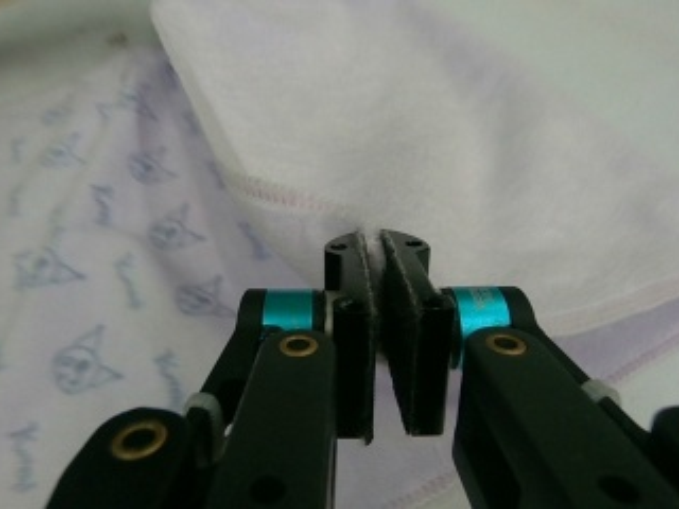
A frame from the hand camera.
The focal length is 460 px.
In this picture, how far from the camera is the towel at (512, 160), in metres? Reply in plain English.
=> The towel at (512, 160) is at a depth of 0.209 metres.
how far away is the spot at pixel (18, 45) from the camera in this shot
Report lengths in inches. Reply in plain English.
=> In camera coordinates, the spot at pixel (18, 45) has a depth of 15.2 inches.
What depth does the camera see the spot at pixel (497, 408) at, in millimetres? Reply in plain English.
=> Relative to the camera, the spot at pixel (497, 408) sits at a depth of 61 millimetres.
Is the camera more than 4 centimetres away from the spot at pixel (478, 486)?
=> yes
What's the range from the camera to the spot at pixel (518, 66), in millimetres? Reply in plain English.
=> Along the camera's viewing axis, the spot at pixel (518, 66) is 249 millimetres out.
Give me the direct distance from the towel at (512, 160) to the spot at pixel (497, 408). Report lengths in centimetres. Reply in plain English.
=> The Euclidean distance from the towel at (512, 160) to the spot at pixel (497, 408) measures 17.0 centimetres.
